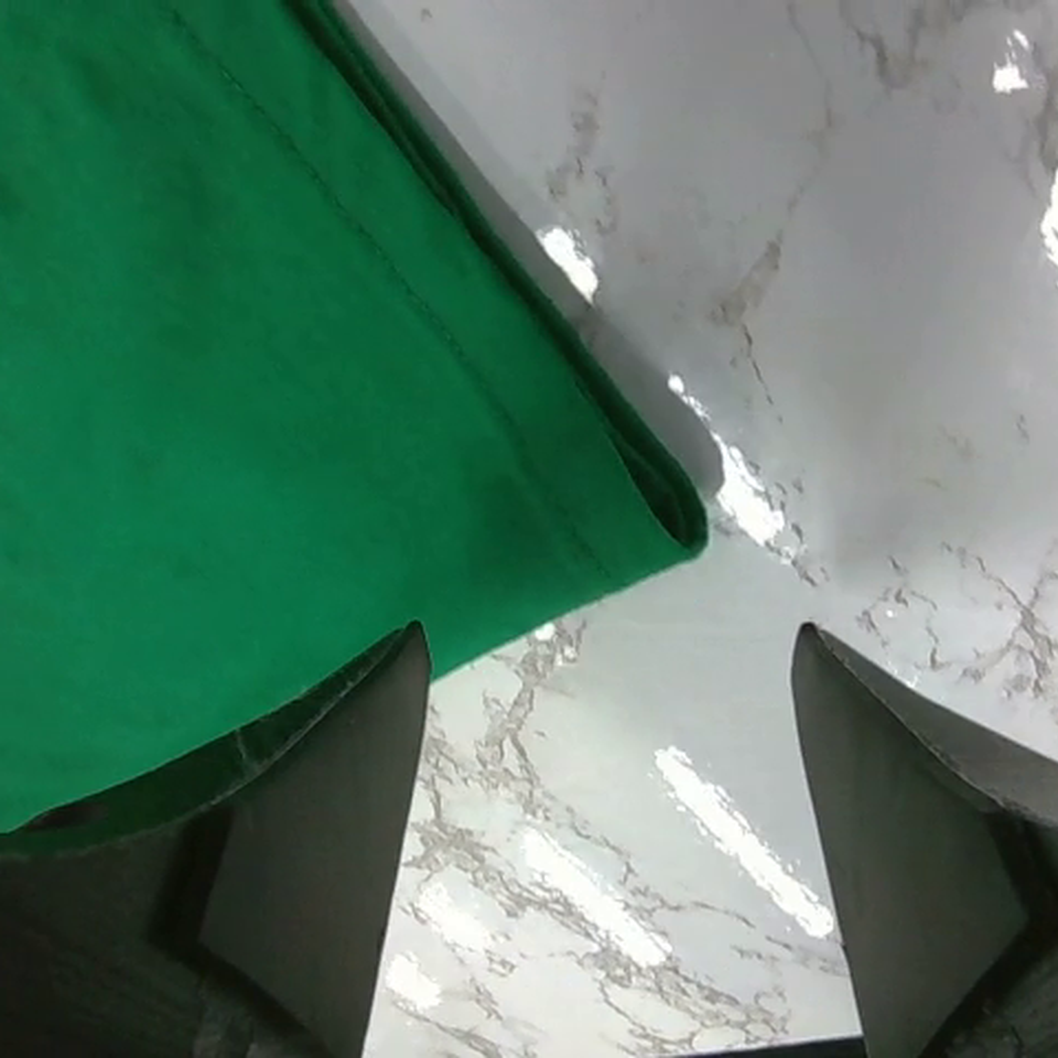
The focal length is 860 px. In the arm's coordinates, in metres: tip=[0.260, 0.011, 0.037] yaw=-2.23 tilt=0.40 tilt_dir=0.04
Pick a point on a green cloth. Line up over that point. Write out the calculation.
Green cloth: pixel (258, 417)
Going straight down, the gripper lands at: (638, 581)
Gap right in the image ≈ -0.080 m
Gap up in the image ≈ 0.024 m
Image right, in the arm's axes = (cos(yaw), sin(yaw)) = (cos(-2.23), sin(-2.23)) = (-0.612, -0.790)
Image up, in the arm's axes = (-sin(yaw), cos(yaw)) = (0.790, -0.612)
Move = gap right · image right + gap up · image up = -0.080 · (-0.612, -0.790) + 0.024 · (0.790, -0.612) = (0.068, 0.049) m
New position = tip + move = (0.260, 0.011) + (0.068, 0.049) = (0.328, 0.060) m
Length of the move = √(0.068² + 0.049²) = 0.084 m
Lined up before the move (within 0.02 m)? 0.084 ≥ 0.02, so no
